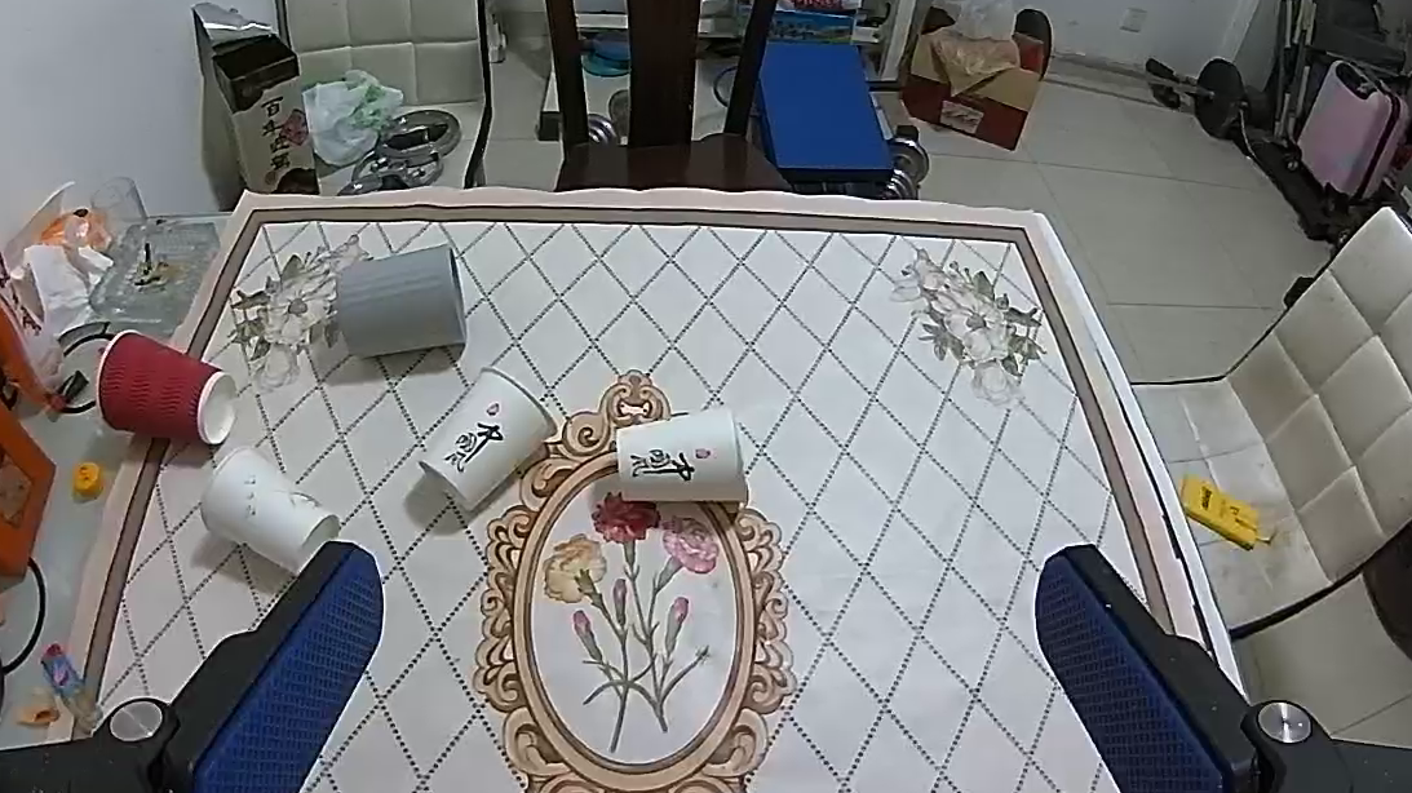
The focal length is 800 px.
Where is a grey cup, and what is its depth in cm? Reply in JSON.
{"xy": [393, 305], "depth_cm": 61.1}
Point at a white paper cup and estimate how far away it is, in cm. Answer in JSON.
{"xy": [257, 509], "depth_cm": 48.3}
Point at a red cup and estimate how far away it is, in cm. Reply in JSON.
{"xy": [149, 386], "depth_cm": 52.9}
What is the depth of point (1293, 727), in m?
0.062
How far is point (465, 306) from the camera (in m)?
0.705
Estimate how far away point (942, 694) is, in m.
0.498
